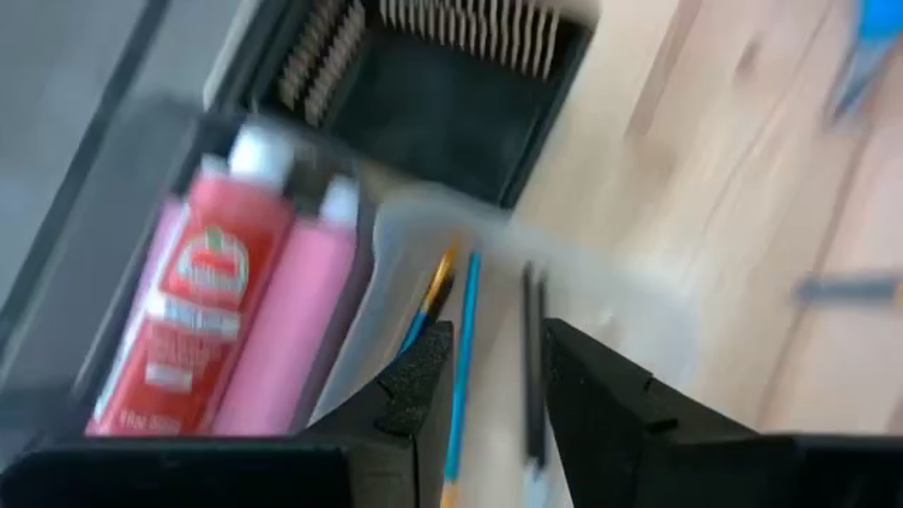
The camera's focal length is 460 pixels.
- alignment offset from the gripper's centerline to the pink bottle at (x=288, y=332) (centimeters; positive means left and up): (9, -6)
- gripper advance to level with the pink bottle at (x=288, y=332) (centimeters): 10
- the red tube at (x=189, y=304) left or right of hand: left
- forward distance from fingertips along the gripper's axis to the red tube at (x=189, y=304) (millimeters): 86
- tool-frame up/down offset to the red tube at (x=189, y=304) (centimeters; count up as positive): -3
